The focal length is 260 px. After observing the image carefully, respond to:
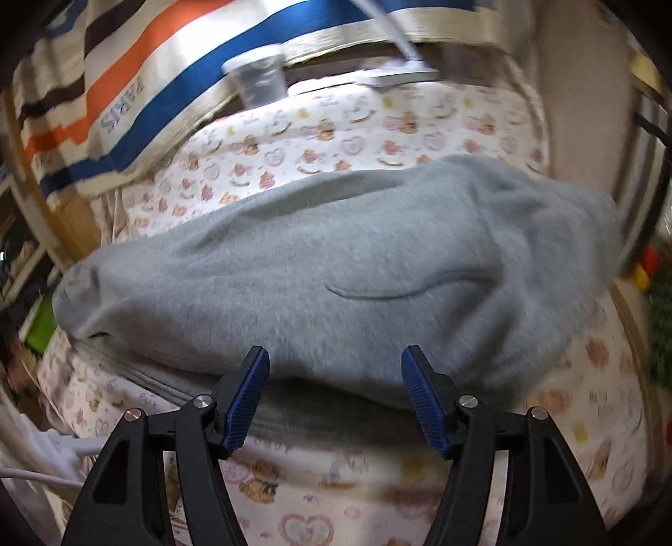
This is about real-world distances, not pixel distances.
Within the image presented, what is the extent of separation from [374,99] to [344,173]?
168mm

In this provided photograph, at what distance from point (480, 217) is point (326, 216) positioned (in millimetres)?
146

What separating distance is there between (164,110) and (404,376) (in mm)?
526

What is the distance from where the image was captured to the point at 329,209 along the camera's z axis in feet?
0.84

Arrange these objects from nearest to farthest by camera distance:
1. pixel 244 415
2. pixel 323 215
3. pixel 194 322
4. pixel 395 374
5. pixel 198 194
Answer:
1. pixel 244 415
2. pixel 395 374
3. pixel 194 322
4. pixel 323 215
5. pixel 198 194

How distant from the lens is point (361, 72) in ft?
1.07

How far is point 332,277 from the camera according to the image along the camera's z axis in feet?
0.65

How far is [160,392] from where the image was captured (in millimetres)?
175

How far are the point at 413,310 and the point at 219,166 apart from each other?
43.2cm

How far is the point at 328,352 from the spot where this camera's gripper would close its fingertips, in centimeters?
2.2

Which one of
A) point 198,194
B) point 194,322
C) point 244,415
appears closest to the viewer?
point 244,415

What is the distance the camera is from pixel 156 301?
0.19m

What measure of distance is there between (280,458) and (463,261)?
18.7cm

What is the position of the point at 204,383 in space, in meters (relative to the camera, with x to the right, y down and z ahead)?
(-0.106, 0.080, 0.176)

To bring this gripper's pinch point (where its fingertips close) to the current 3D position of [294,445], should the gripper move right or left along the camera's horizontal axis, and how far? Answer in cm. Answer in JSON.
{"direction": "left", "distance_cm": 2.9}

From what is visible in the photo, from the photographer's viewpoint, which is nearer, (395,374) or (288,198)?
(395,374)

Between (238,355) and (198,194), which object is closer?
(238,355)

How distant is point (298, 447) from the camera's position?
144 mm

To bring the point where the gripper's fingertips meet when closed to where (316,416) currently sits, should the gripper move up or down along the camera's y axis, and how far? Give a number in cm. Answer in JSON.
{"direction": "down", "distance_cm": 5.0}

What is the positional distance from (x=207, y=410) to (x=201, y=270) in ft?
0.70

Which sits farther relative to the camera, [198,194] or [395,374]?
[198,194]

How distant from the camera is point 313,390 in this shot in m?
0.16

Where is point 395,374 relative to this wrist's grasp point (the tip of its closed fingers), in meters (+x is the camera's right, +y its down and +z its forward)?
(0.031, 0.013, 0.001)

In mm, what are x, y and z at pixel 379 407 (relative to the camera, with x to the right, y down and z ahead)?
(27, 78, 147)

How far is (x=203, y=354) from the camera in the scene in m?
0.17

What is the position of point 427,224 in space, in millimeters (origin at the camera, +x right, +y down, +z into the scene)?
(76, -49, 203)

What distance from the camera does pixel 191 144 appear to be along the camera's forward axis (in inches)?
14.91
